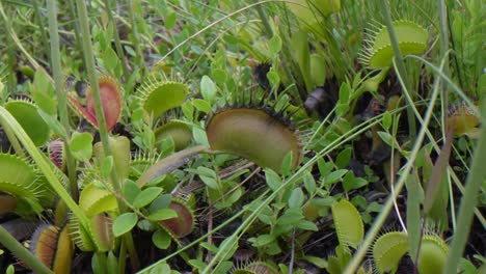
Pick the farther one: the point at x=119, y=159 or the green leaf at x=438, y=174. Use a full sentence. Given the point at x=119, y=159 and the green leaf at x=438, y=174, the farther one from the lens is the point at x=119, y=159.
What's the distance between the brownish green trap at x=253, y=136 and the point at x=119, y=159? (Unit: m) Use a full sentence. The direct distance between the brownish green trap at x=253, y=136 and the point at x=119, y=159 works out to 0.042 meters.
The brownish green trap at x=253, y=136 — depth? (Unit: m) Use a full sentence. The brownish green trap at x=253, y=136 sits 0.308 meters from the camera.
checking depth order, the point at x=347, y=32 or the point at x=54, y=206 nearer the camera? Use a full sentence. Measured from the camera, the closer of the point at x=347, y=32 and the point at x=54, y=206 is the point at x=54, y=206.
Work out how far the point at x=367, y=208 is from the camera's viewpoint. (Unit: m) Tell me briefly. The point at x=367, y=208 sits 0.325 meters from the camera.
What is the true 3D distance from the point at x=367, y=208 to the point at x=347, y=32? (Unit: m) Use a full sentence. Measured in 3D, the distance from the point at x=367, y=208 to the point at x=347, y=32 is 0.076 meters.
